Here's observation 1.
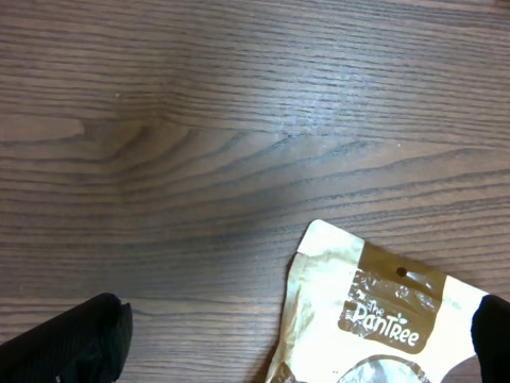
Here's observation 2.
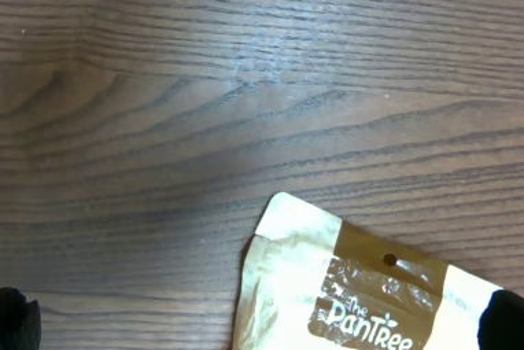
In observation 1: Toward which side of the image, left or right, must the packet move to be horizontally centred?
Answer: left
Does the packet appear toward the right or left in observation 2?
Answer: right
